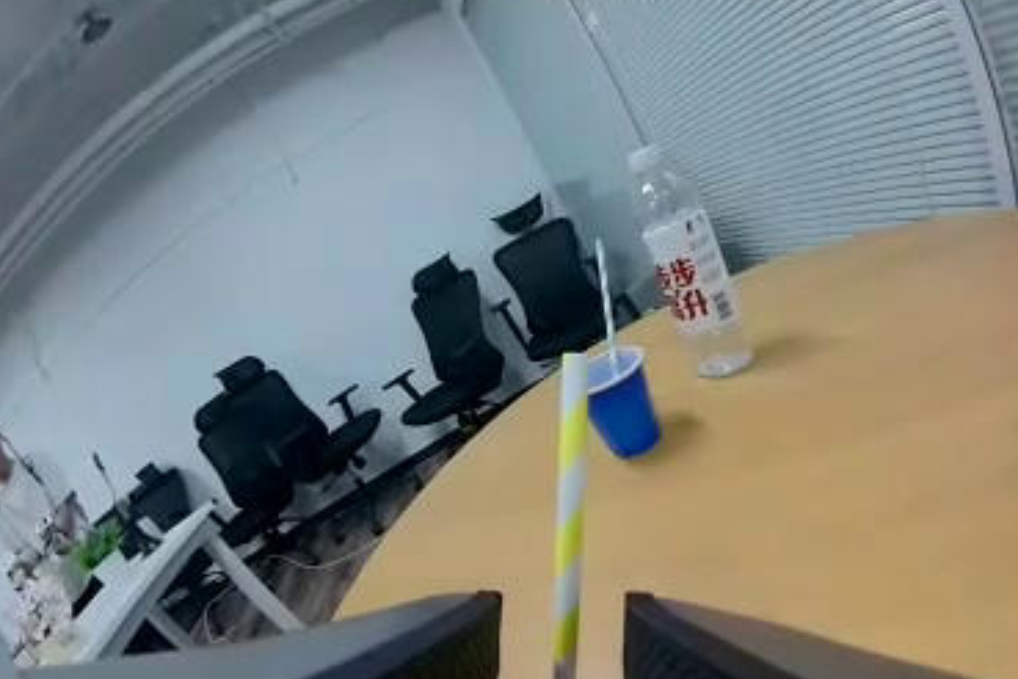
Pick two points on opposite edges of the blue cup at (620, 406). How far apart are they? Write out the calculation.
Real size ≈ 9.6 cm
Edges: (608, 351), (632, 456)
Size in the image = √((632 - 608)² + (456 - 351)²) = 108 px
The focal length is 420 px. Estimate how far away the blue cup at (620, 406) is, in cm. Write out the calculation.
Depth = focal length × real size / size in the image = 420 × 9.6 / 108 = 37.3 cm
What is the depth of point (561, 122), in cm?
181.4
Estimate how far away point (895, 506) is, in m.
0.189
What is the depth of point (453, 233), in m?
2.451
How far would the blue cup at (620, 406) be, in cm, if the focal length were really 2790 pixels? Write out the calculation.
Depth = focal length × real size / size in the image = 2790 × 9.6 / 108 = 248.0 cm
